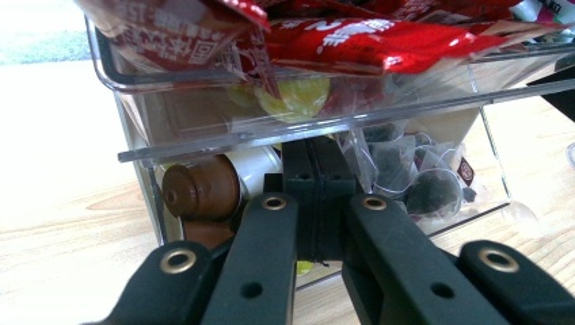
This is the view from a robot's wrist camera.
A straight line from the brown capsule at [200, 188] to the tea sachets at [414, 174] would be 17 cm long.
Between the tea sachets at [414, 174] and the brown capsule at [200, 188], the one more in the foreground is the brown capsule.
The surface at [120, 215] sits 24 cm from the camera.
